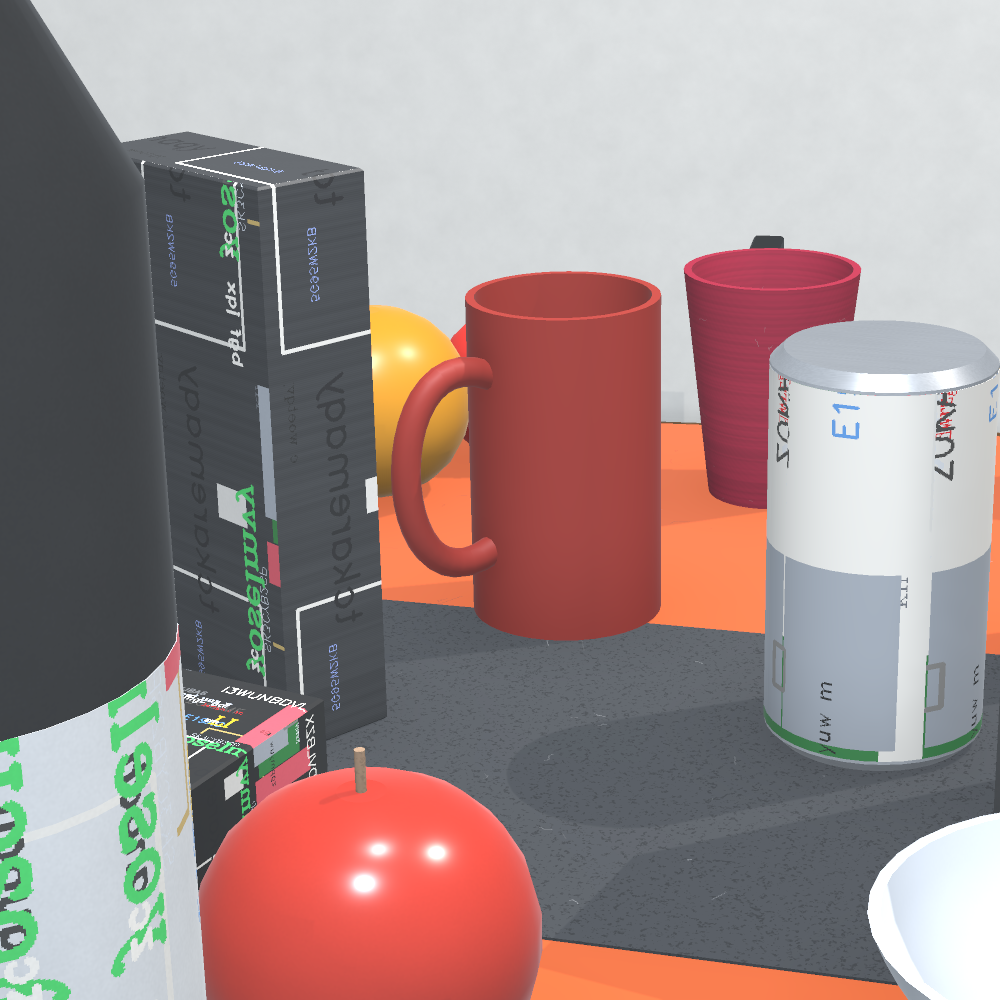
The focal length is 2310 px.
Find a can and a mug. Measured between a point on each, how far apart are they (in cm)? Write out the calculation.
Can: pixel (878, 541), depth ≈ 65.4 cm
Mug: pixel (551, 455), depth ≈ 75.9 cm
Offset in the image plane ≈ 9.4 cm
Depth offset = 75.9 − 65.4 = 10.5 cm
Total distance = √(offset in the image plane² + depth offset²) = √(9.4² + 10.5²) = 14.1 cm
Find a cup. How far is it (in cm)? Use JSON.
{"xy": [746, 346], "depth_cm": 87.4}
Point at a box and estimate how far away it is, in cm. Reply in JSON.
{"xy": [268, 417], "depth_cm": 66.6}
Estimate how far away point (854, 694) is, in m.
0.671
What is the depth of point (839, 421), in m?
0.646
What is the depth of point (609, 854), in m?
0.638
